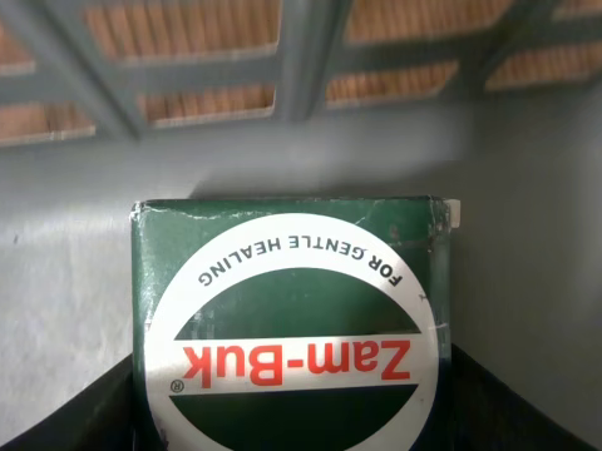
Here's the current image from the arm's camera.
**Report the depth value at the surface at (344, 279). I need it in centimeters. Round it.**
7 cm.

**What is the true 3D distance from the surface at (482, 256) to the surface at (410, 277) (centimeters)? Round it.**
5 cm.

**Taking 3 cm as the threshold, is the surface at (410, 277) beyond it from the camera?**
Yes.

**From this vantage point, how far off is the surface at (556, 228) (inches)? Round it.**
5 in.

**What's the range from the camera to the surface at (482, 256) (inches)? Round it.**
4 in.

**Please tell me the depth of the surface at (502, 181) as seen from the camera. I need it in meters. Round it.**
0.11 m.

